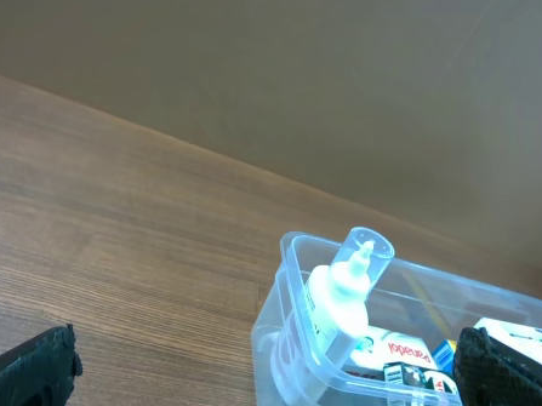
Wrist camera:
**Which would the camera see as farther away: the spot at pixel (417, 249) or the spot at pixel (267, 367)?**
the spot at pixel (417, 249)

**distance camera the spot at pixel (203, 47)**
53.0cm

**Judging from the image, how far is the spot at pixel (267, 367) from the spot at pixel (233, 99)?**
39.2cm

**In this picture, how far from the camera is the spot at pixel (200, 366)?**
28.3cm

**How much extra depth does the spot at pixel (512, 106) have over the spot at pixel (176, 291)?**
24.8cm

